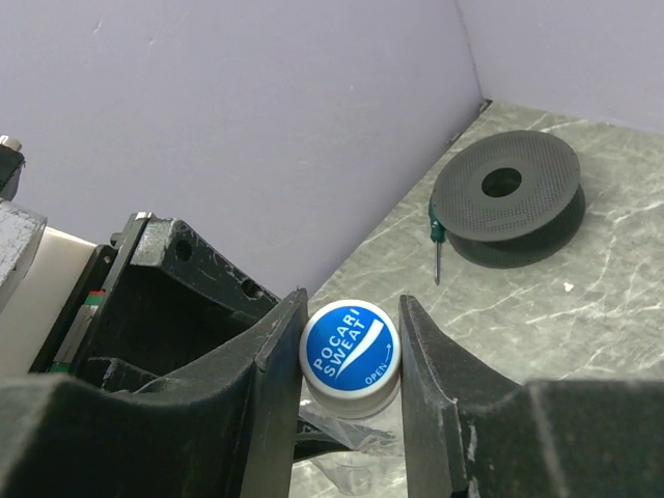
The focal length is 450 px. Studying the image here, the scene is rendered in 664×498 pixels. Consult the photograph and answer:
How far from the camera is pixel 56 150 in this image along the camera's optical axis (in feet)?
1.652

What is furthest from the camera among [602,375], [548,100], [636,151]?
[548,100]

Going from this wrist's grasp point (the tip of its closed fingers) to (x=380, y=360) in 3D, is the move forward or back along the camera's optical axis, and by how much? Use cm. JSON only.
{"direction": "back", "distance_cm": 2.7}

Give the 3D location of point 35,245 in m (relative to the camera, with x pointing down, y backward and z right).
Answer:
(-0.001, -0.117, -0.073)

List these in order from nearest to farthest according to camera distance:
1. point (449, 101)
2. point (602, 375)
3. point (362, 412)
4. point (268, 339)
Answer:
point (268, 339) < point (362, 412) < point (602, 375) < point (449, 101)

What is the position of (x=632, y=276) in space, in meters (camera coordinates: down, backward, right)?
(0.032, -0.498, 0.353)

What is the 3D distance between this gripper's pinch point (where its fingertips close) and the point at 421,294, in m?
0.504

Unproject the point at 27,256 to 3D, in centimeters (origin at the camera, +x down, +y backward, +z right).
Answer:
(0.2, -11.5, -7.3)

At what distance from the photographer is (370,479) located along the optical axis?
0.522 meters

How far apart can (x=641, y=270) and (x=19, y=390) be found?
60.2 centimetres

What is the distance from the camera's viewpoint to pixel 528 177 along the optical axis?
574 millimetres

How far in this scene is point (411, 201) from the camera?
756 mm

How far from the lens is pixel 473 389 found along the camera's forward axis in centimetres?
7.1

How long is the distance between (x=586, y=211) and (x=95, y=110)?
61.1 cm

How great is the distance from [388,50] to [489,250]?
34.0 cm

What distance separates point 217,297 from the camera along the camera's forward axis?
174mm

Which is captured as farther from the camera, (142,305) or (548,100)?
(548,100)

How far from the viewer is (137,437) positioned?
4.9 centimetres

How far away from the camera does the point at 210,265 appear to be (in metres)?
0.175

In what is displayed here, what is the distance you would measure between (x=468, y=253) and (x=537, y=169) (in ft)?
0.484

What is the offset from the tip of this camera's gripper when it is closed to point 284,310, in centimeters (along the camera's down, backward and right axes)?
(-0.1, 2.5, -2.0)

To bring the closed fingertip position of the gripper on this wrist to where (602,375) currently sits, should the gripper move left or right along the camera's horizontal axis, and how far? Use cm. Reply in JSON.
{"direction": "right", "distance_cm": 28.3}

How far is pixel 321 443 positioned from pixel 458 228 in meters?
0.445

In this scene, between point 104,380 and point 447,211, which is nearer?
point 104,380

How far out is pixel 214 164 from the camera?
0.601m

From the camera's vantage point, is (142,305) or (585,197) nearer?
(142,305)

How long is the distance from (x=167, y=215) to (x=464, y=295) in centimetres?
40.3
